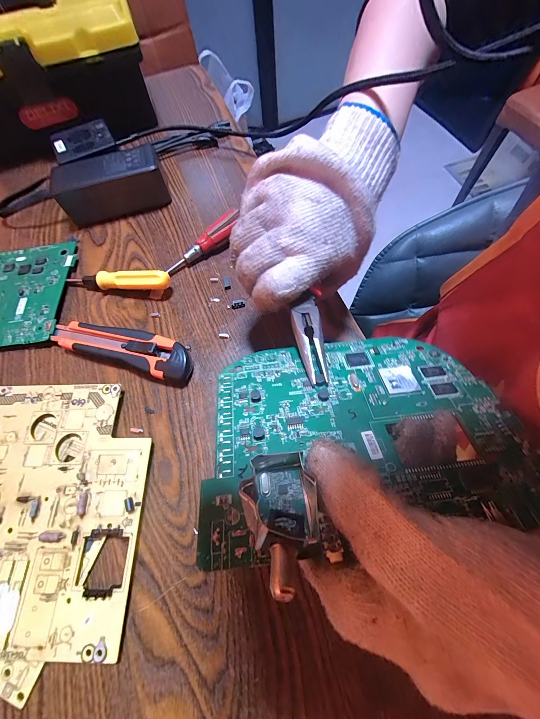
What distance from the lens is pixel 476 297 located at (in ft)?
0.68

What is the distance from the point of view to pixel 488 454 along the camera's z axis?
0.14 meters

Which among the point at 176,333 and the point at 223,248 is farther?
the point at 223,248

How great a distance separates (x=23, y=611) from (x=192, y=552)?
0.12 metres

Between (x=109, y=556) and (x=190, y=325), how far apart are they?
8.16 inches

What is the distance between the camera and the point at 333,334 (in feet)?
0.96

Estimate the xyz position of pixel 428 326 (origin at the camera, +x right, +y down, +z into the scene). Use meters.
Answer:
(0.250, -0.052, 0.456)

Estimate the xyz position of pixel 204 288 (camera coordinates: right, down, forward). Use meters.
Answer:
(-0.074, -0.080, 0.324)

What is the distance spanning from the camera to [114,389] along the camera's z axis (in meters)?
0.27

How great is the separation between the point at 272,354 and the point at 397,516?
0.387 feet

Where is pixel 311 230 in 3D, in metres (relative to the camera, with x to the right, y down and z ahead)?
(0.026, -0.082, 0.182)

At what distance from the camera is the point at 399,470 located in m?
0.14

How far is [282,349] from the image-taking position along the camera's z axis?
0.640 ft

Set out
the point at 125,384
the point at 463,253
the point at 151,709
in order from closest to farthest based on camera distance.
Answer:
the point at 151,709
the point at 125,384
the point at 463,253

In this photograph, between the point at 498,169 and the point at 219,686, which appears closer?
the point at 219,686

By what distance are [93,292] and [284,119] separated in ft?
5.79

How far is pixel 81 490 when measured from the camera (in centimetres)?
23.2

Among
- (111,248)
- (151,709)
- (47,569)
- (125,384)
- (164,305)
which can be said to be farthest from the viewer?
(111,248)

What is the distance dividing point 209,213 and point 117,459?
1.014ft

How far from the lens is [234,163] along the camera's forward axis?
16.30 inches

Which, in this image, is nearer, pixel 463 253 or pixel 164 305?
pixel 164 305

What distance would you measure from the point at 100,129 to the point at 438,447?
51.7 centimetres

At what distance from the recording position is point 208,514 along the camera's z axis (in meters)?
0.13
